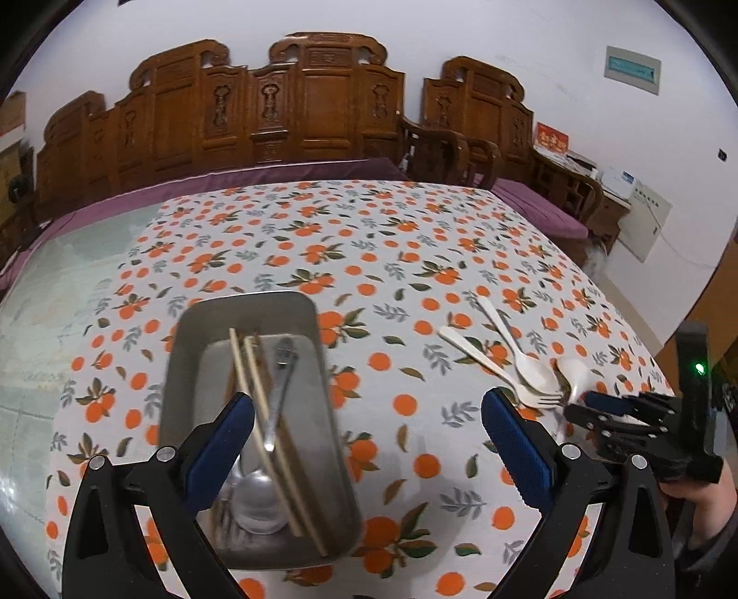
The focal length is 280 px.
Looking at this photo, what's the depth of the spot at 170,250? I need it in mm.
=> ~359 millimetres
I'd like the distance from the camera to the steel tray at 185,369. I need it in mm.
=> ~197 millimetres
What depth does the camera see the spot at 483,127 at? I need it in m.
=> ~1.149 metres
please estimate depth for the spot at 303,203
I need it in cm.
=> ~49.7 centimetres
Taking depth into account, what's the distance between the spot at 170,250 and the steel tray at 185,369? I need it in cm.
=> ~27.0 centimetres
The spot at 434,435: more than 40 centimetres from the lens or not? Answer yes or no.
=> No
